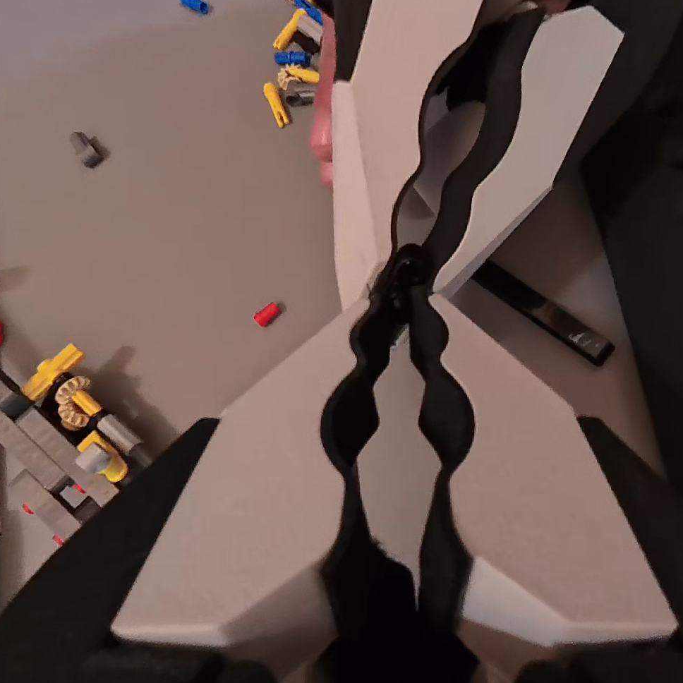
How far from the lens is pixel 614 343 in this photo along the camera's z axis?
0.629 ft

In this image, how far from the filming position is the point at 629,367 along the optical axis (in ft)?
0.62

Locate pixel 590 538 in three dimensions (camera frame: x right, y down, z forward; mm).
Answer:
(33, 26, 71)

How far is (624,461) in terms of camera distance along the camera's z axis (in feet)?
0.27

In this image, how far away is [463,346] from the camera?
113 mm

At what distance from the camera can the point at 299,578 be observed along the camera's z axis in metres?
0.07

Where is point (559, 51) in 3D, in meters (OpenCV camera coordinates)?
(0.056, -0.072, 0.141)

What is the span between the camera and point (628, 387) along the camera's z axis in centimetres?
18.6

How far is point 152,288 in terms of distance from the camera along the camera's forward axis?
9.80 inches

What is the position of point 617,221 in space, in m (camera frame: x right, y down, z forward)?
(0.098, -0.041, 0.191)

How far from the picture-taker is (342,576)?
7.1 centimetres

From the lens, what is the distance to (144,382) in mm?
236

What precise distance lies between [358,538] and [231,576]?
18 millimetres
